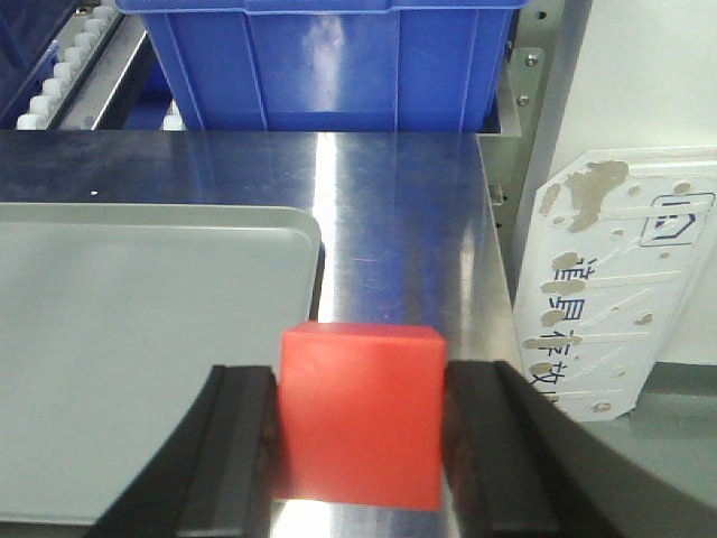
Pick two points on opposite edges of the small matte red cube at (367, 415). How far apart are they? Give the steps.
Real size ≈ 3.1 cm
Edge pixels: (279, 412), (441, 419)
Apparent size = √((441 − 279)² + (419 − 412)²) = 162 px
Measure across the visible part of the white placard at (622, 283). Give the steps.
Real size ≈ 27.8 cm
Edge pixels: (519, 283), (696, 283)
Apparent size = 696 − 519 = 177 px
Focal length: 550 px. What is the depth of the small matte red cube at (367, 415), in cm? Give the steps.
Depth = focal length × real size / apparent size = 550 × 3.1 / 162 = 10.5 cm
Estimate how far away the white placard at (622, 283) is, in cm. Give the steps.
Depth = focal length × real size / apparent size = 550 × 27.8 / 177 = 86.4 cm
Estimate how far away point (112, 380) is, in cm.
34.0
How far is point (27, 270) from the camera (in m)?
0.414
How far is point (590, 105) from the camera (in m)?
0.687
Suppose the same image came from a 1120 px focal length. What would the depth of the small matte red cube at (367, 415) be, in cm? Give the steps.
Depth = focal length × real size / apparent size = 1120 × 3.1 / 162 = 21.4 cm
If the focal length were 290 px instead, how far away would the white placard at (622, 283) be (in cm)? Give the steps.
Depth = focal length × real size / apparent size = 290 × 27.8 / 177 = 45.5 cm
